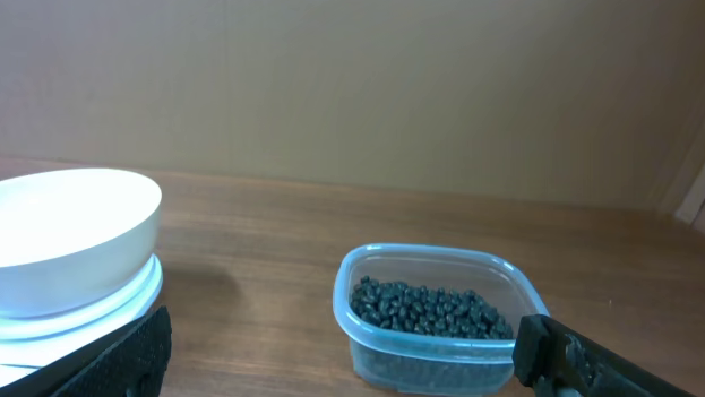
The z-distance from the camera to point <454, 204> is 59.4 centimetres.
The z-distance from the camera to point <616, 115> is 56.6 centimetres.
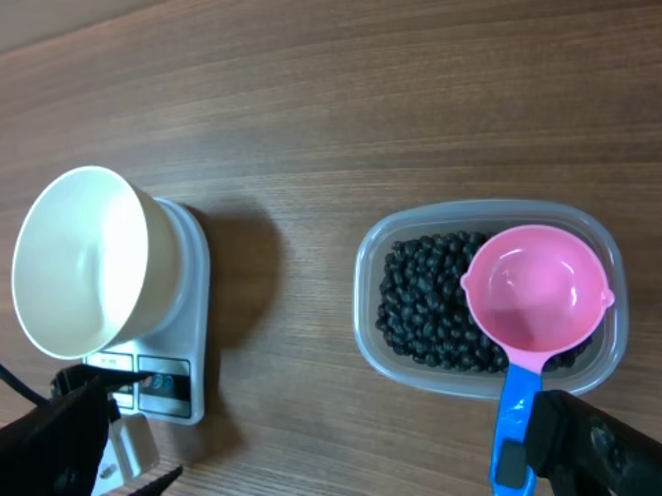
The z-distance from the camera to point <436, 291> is 30.6 centimetres.
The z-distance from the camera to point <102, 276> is 45.3 centimetres.
